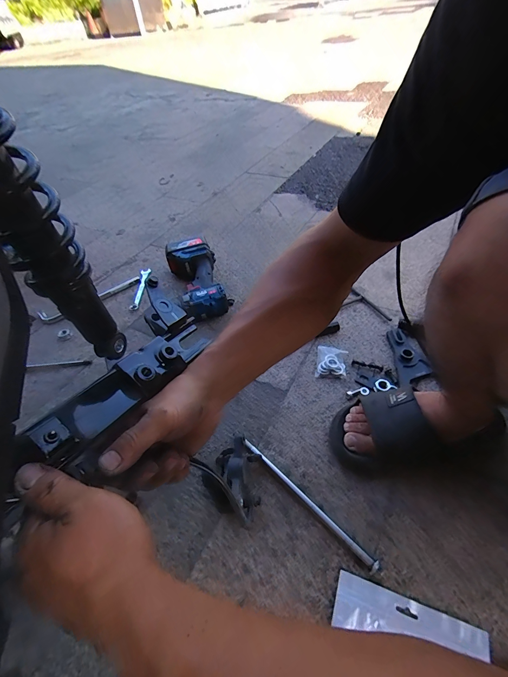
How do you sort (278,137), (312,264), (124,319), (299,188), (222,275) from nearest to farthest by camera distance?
(312,264)
(124,319)
(222,275)
(299,188)
(278,137)

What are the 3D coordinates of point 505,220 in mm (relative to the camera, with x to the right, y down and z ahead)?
(134, -63, 165)

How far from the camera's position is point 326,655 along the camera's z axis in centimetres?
12.7

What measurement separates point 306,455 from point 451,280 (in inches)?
14.49

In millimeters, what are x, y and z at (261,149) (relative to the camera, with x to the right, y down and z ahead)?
(37, -881, 1443)

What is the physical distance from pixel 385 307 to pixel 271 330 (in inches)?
18.54

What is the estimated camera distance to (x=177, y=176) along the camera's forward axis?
130.6 centimetres

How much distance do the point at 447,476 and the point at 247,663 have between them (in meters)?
0.432

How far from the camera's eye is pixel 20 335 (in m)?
0.156

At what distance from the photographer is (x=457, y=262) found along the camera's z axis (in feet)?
0.643

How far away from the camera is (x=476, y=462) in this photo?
1.495ft

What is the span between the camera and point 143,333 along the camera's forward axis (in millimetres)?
701

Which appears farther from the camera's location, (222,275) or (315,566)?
(222,275)

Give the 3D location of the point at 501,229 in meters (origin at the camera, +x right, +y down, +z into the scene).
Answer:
(0.133, -0.059, 0.167)

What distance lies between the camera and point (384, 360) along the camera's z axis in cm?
59.6

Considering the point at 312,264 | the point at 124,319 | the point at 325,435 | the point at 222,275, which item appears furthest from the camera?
the point at 222,275

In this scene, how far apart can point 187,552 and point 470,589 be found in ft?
1.142

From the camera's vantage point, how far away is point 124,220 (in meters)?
1.060

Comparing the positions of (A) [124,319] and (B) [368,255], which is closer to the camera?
(B) [368,255]

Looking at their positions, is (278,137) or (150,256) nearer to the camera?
(150,256)

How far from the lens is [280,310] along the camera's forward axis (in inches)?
12.64

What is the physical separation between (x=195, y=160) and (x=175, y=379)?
1391 millimetres

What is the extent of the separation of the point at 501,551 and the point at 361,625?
201 mm
